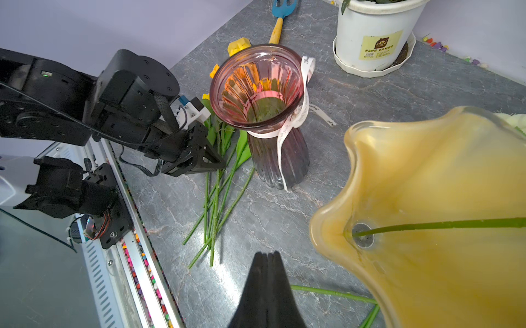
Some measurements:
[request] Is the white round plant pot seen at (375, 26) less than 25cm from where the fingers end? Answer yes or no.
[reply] No.
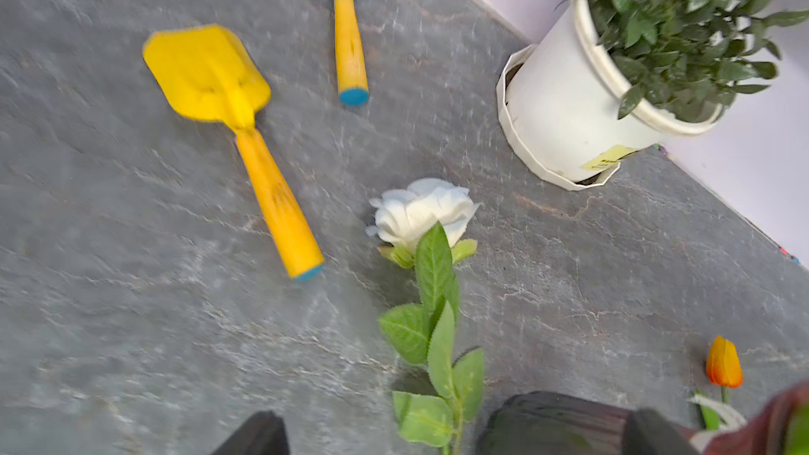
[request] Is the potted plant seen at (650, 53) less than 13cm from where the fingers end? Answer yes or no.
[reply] No.
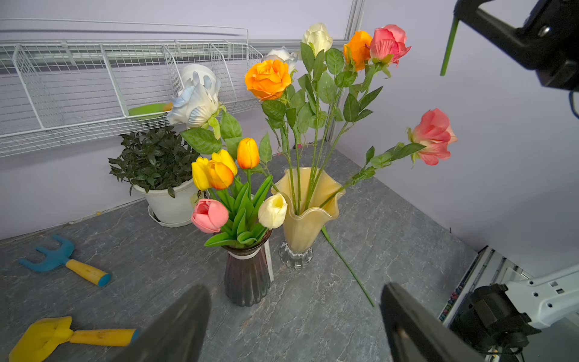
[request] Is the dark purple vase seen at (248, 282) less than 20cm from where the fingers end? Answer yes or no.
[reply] No.
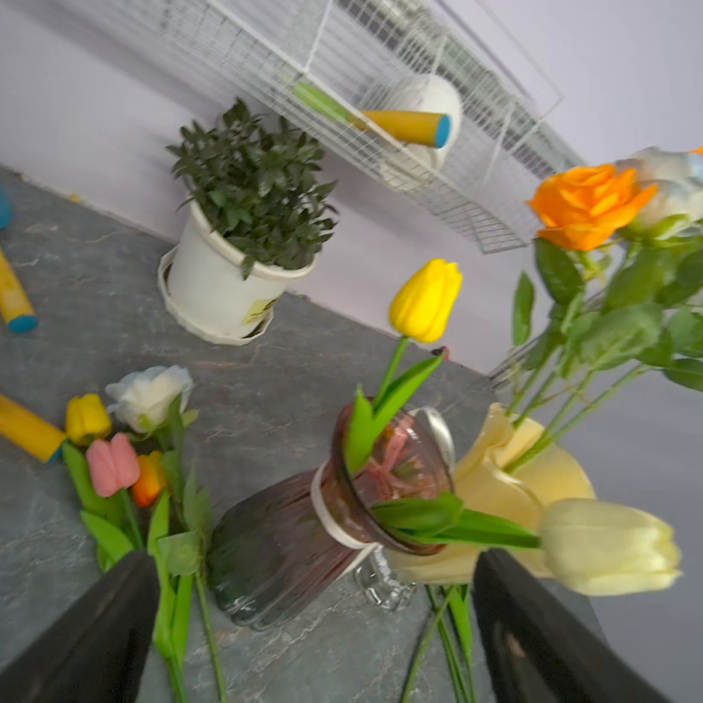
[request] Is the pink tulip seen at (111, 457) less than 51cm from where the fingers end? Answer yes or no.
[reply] Yes.
